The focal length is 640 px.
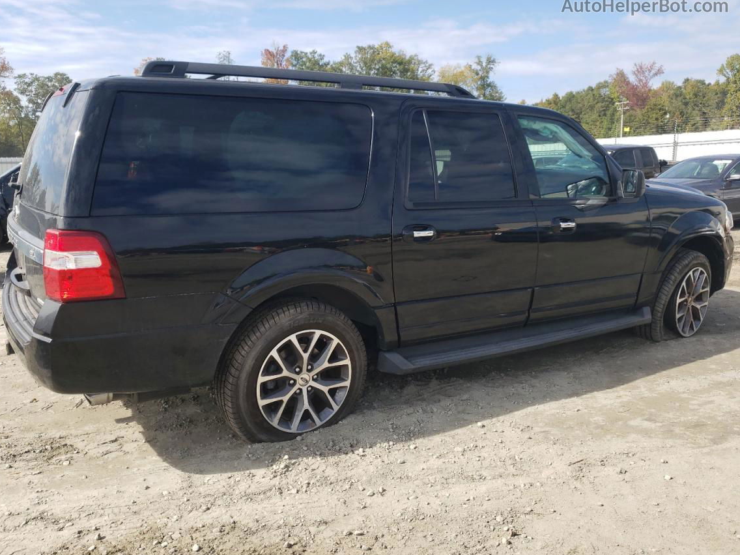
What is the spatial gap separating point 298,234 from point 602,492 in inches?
78.7

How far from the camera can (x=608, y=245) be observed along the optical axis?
4811 millimetres

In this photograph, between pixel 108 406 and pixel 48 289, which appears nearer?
pixel 48 289

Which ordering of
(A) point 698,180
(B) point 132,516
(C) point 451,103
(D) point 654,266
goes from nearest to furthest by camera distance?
(B) point 132,516
(C) point 451,103
(D) point 654,266
(A) point 698,180

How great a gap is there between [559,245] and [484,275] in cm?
69

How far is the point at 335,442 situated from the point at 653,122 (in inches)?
2891

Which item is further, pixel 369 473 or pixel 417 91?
pixel 417 91

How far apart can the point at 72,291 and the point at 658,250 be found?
4342 mm

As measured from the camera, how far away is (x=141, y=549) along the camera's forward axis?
2.68 m

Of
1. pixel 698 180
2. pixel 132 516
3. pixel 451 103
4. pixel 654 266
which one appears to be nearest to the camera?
pixel 132 516

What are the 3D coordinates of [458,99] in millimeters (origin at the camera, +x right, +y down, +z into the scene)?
(582, -1164, 4204)

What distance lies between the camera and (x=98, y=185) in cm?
299

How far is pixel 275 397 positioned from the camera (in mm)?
3553

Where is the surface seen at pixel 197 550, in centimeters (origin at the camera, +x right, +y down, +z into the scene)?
(-72, 113, 268)

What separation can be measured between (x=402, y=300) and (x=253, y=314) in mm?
936

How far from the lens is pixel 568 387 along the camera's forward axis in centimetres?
458

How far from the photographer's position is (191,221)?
317 cm

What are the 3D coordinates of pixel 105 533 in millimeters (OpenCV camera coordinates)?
(-1150, 1112, 2785)

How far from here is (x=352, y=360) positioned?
3787mm

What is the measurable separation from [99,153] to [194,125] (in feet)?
1.61

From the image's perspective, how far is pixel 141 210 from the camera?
306cm

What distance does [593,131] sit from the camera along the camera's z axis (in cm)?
5783
